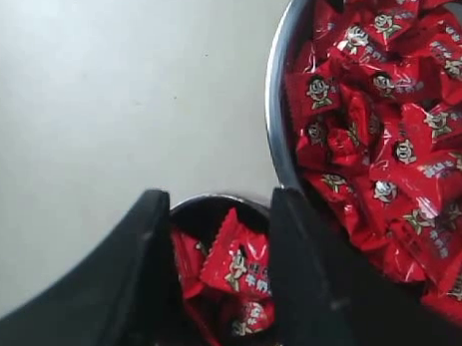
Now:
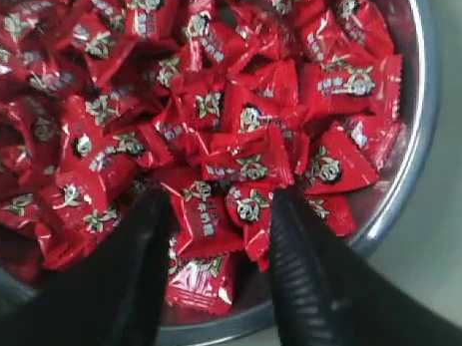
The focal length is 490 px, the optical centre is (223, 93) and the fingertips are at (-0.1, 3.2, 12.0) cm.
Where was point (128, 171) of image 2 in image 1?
[459, 189]
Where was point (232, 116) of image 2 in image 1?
out of view
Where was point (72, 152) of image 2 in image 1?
[391, 153]
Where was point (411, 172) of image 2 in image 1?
out of view
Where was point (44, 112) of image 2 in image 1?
[374, 109]
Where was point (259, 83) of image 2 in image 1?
out of view
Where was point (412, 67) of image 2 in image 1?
out of view
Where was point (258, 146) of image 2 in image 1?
out of view
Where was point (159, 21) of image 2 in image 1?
out of view
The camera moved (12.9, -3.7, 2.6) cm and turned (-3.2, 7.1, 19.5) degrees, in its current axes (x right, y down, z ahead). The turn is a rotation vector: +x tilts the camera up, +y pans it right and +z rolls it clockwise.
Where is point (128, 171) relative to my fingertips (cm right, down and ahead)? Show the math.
In image 1: (459, 189)
Lens distortion: small
With the camera's turn undone = (459, 189) rotated by (3.2, -7.1, -19.5) degrees = (401, 88)
Disparity in x = 401 - 128 = 273 px
Pixels from centre = 401 - 223 = 178 px
Depth = (focal length * move right - pixels from centre * move ahead) / disparity = (490 * 12.9 - 178 * 2.6) / 273 = (6321 - 462.8) / 273 = 5858.2 / 273 = 21.5 cm
Right of the camera = (x - centre x) * depth / focal length = (128 - 223) * 21.5 / 490 = -4.2 cm
Down from the camera = (y - centre y) * depth / focal length = (171 - 93) * 21.5 / 490 = 3.4 cm
Offset = (right, down, depth) - fingertips = (-4.2, 3.4, 21.5) - (-0.1, 3.2, 12.0) = (-4.1, 0.2, 9.5) cm
Between the fingers? no
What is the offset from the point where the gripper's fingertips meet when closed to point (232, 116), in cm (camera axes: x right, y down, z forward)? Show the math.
In image 1: out of view, so can't triangulate
Depth ~ 22.6 cm
Right of the camera = (x - centre x) * depth / focal length = (232 - 223) * 22.6 / 490 = 0.4 cm
Down from the camera = (y - centre y) * depth / focal length = (116 - 93) * 22.6 / 490 = 1.1 cm
Offset = (right, down, depth) - fingertips = (0.4, 1.1, 22.6) - (-0.1, 3.2, 12.0) = (0.5, -2.1, 10.6) cm
Between the fingers? no
